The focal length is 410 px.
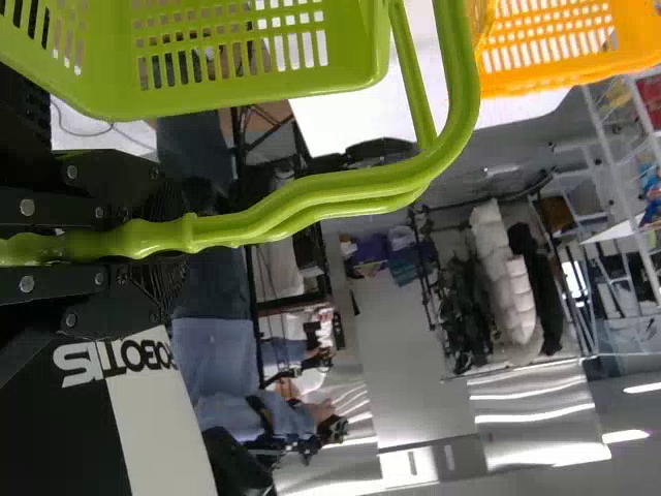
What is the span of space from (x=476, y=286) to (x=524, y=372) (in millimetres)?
932

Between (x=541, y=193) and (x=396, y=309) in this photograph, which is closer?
(x=541, y=193)

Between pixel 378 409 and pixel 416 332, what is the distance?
1041mm

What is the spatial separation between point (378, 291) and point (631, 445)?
3.03 m

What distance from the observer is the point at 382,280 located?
5.13 metres

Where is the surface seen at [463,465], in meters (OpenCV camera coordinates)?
(1.170, 1.942, 3.525)

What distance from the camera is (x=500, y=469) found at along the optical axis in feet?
11.46

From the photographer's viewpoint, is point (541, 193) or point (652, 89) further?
point (541, 193)

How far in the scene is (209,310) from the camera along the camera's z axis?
3.637 ft

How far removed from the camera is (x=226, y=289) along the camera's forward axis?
1.14 meters

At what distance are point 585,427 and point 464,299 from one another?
161.9 centimetres

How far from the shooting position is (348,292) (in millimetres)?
4029

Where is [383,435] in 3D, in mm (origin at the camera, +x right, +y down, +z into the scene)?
(645, 2290, 4826)

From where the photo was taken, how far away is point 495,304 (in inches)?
135.99

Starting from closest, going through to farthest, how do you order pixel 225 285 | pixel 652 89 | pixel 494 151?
1. pixel 225 285
2. pixel 652 89
3. pixel 494 151

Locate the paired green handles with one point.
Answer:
(332,197)

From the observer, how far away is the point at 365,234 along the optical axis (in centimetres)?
433.8

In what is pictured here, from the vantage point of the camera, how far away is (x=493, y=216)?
3322 millimetres
